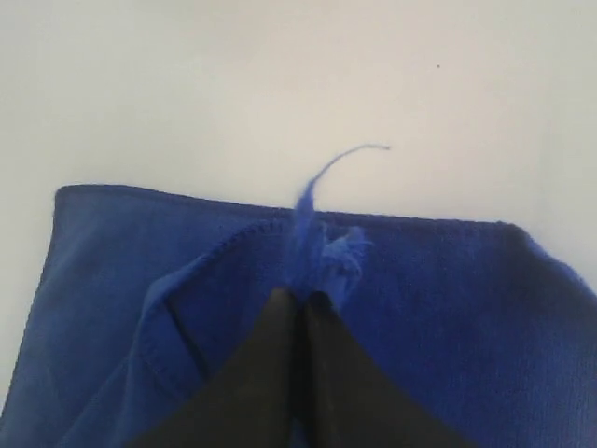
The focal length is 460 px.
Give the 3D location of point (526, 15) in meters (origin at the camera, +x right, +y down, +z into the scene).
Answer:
(0.088, -0.073, 0.178)

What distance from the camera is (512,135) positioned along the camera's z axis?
0.170 m

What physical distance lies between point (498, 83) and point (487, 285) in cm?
7.7

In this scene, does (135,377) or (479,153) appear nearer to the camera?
(479,153)

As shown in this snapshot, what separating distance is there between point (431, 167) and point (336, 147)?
0.146 ft

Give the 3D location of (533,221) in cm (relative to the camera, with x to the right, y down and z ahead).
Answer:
(8.1, 0.6, 16.0)

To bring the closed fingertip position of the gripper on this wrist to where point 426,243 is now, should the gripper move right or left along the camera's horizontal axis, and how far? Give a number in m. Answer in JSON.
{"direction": "right", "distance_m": 0.050}

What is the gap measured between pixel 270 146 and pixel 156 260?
0.087 m

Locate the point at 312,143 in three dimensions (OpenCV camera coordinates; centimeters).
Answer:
(0.7, -2.9, 21.3)

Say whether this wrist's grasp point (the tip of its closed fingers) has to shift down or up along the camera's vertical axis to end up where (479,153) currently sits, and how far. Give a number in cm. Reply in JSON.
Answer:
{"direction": "up", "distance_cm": 5.1}

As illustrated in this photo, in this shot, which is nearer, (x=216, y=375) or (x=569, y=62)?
(x=216, y=375)

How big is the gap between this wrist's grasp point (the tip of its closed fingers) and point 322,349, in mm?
34

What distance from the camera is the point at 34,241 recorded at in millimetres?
303

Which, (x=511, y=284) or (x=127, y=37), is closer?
(x=511, y=284)

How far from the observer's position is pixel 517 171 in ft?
0.546

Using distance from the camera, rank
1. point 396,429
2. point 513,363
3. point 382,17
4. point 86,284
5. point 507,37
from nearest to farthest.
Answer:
point 396,429 < point 513,363 < point 507,37 < point 382,17 < point 86,284

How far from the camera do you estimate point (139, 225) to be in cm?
25.7

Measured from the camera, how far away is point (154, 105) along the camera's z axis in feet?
0.905

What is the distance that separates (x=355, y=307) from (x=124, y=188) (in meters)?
0.160

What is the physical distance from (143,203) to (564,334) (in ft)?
0.687

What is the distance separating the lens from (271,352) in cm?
8.5

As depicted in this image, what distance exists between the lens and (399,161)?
0.190 metres

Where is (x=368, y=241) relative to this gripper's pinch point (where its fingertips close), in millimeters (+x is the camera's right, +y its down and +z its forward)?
(30, -17, 66)

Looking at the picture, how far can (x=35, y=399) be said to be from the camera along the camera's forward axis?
0.265 metres

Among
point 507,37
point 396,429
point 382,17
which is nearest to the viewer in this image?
point 396,429

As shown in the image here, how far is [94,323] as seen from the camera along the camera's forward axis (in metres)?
0.255
